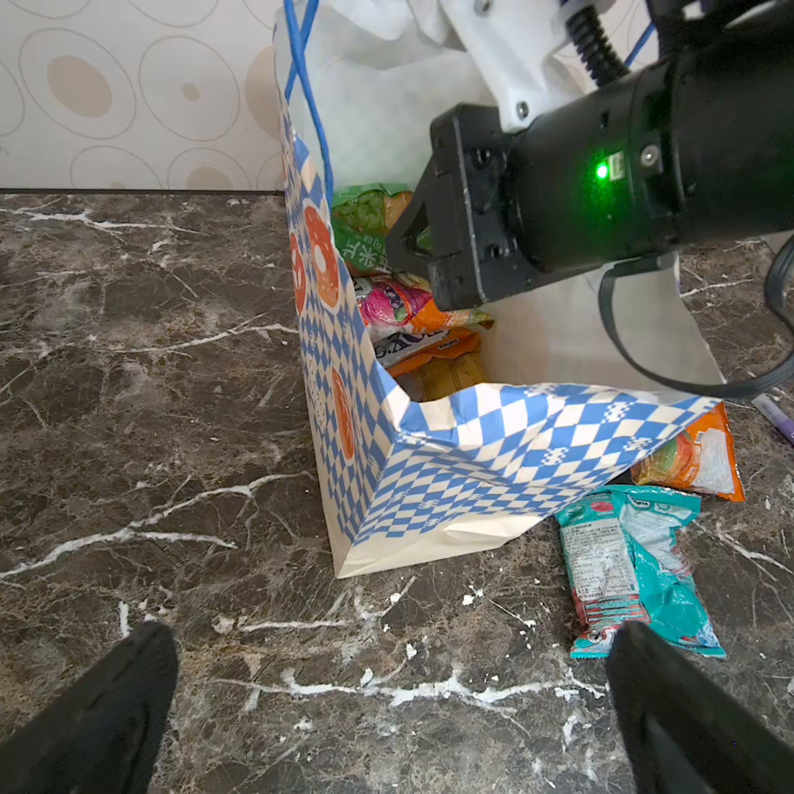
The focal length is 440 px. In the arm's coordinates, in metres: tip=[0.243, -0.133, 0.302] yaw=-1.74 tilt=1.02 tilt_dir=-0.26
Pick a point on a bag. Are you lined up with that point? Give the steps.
Bag: pixel (442, 475)
Going straight down, the gripper lands at: (330, 672)
Gap right in the image ≈ 0.034 m
Gap up in the image ≈ 0.067 m
Image right, in the arm's axes = (cos(yaw), sin(yaw)) = (cos(-1.74), sin(-1.74)) = (-0.168, -0.986)
Image up, in the arm's axes = (-sin(yaw), cos(yaw)) = (0.986, -0.168)
Move = gap right * image right + gap up * image up = 0.034 * (-0.168, -0.986) + 0.067 * (0.986, -0.168) = (0.060, -0.045) m
Goal = tip + move = (0.243, -0.133) + (0.060, -0.045) = (0.303, -0.178) m
Distance to move = sqrt(0.060^2 + (-0.045)^2) = 0.075 m
Lined up (within 0.02 m)? 0.075 >= 0.02, so no
